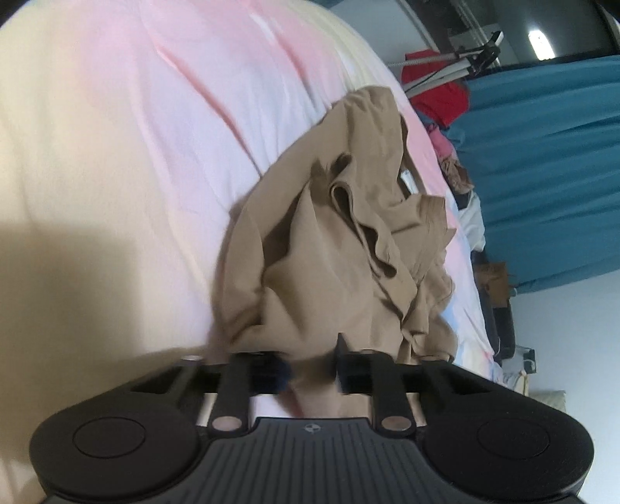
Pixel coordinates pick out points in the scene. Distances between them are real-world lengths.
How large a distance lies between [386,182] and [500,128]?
60.12 inches

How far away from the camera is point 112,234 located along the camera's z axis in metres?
0.10

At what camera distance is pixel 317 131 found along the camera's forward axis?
236 millimetres

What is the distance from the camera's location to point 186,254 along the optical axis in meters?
0.13

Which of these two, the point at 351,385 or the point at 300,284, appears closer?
the point at 351,385

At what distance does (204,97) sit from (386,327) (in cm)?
23.4

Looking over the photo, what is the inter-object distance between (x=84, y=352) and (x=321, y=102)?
0.30 meters

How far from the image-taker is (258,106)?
0.633 feet

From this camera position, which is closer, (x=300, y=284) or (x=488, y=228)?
(x=300, y=284)

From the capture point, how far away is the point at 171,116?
0.435 feet

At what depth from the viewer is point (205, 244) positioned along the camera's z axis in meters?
0.14

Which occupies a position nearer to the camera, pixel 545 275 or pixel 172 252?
pixel 172 252

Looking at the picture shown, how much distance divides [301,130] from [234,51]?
0.314 ft

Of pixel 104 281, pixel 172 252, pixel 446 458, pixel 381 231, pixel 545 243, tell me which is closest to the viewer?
pixel 446 458

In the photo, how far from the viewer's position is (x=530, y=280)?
1.76m

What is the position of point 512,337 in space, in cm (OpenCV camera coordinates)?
(133.9, 44.8, 157.5)

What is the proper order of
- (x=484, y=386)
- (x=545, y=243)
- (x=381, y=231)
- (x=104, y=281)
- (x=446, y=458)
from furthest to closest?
(x=545, y=243), (x=381, y=231), (x=104, y=281), (x=484, y=386), (x=446, y=458)

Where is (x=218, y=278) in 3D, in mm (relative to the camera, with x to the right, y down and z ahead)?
(-50, 4, 147)

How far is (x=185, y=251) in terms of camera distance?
13.3cm

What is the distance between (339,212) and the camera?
0.20 meters

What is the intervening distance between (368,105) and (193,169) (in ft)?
0.78

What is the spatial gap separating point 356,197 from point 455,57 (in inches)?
45.00

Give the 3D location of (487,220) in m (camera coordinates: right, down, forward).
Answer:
(1.146, -0.328, 1.638)
